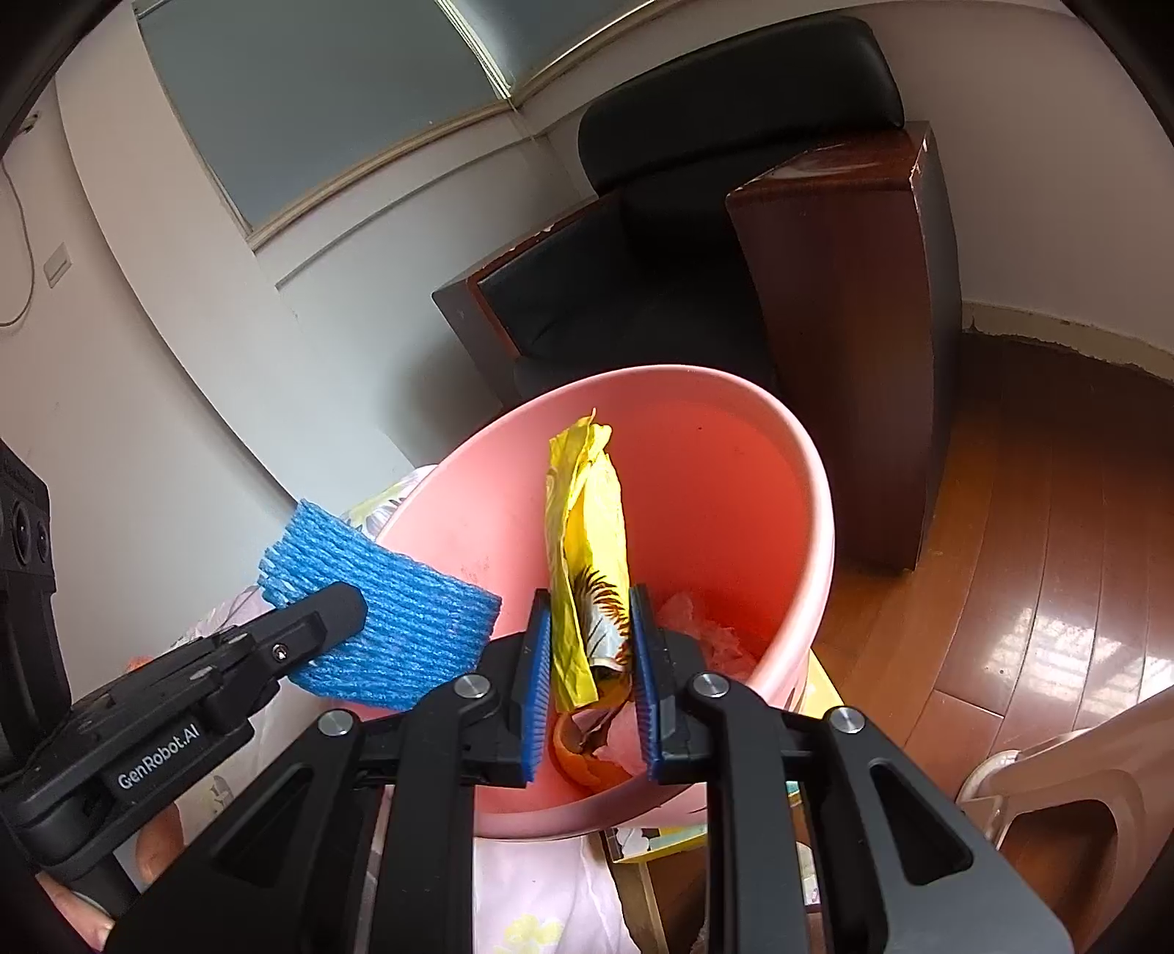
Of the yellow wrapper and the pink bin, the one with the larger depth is the pink bin.
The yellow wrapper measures 0.8 inches across.
